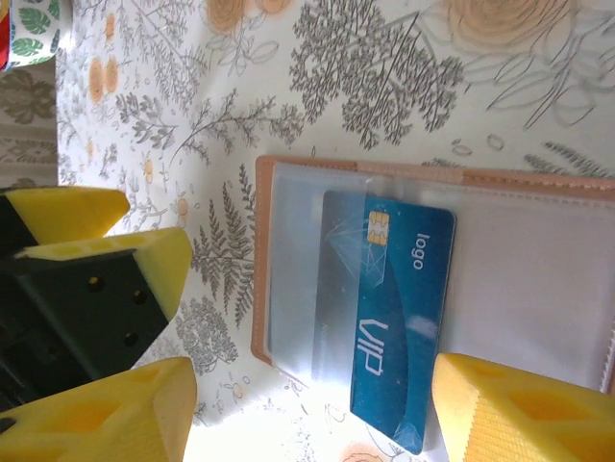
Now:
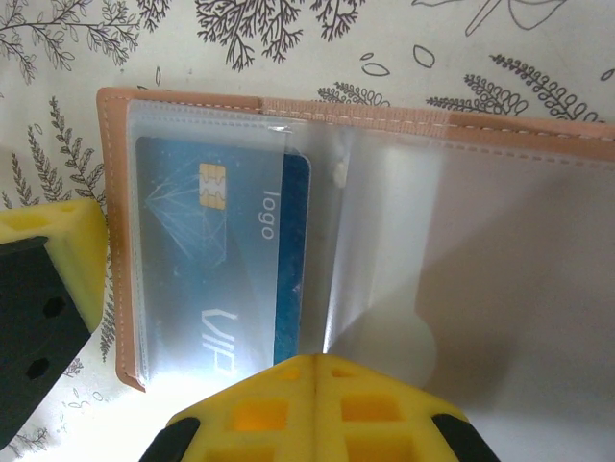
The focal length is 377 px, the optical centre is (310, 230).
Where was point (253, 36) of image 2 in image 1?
[379, 127]
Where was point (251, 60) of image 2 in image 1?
[377, 143]
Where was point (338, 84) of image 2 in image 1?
[436, 159]
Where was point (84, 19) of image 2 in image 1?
[268, 116]
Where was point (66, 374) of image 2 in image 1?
[225, 361]
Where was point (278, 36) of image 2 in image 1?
[395, 128]
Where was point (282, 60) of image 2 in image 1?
[398, 143]
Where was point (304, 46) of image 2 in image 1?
[413, 134]
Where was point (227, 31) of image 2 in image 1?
[361, 124]
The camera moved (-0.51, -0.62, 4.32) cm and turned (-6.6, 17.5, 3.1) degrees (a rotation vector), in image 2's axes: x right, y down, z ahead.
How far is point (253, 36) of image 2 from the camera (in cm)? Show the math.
Match in image 1: (379, 127)
Lens distortion: small
Corrected for the turn = (379, 127) rotated by (6.6, -17.5, -3.1) degrees = (256, 79)
Disparity in y = 79 - 36 = 43 px
Pixels from centre = 79 - 230 = -151 px
Depth = (focal length × move down - pixels from centre × move ahead) / disparity = (377 × (-0.62) - (-151) × 4.32) / 43 = (-233.74 - (-652.32)) / 43 = 418.58 / 43 = 9.7 cm
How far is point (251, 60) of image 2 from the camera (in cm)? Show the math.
Match in image 1: (377, 143)
Lens distortion: small
Corrected for the turn = (377, 143) rotated by (6.6, -17.5, -3.1) degrees = (255, 96)
Disparity in y = 96 - 60 = 36 px
Pixels from centre = 96 - 230 = -134 px
Depth = (focal length × move down - pixels from centre × move ahead) / disparity = (377 × (-0.62) - (-134) × 4.32) / 36 = (-233.74 - (-578.88)) / 36 = 345.14 / 36 = 9.6 cm
